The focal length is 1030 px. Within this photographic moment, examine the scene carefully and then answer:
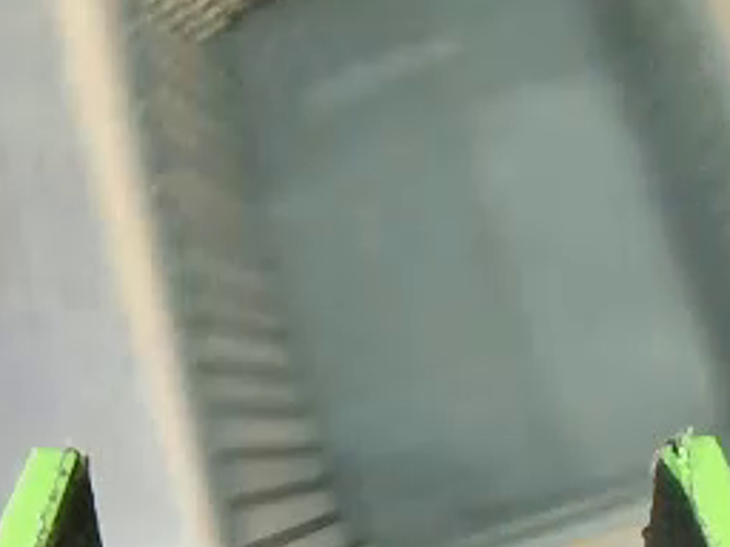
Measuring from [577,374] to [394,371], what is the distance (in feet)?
0.275

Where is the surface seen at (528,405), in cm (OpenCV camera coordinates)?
(7.4, 6.1, 46.1)

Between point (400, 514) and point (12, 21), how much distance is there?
4.596 feet

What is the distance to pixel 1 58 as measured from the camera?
1.613 metres

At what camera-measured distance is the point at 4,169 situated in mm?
1577

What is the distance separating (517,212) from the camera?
1.557ft

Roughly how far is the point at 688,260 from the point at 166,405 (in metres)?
0.258

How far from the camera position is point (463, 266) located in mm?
478

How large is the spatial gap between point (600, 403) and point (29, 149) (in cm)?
130.4

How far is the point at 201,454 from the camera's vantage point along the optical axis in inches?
14.47

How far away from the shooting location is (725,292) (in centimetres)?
44.4

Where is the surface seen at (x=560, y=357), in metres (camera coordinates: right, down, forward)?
(0.088, 0.039, 0.461)

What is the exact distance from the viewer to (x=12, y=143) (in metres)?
1.581

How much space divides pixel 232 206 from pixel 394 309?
0.090 meters

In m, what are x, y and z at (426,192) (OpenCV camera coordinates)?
(0.029, -0.038, 0.487)

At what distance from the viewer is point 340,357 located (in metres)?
0.486

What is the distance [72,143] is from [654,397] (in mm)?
1269

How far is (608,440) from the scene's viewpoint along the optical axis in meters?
0.450
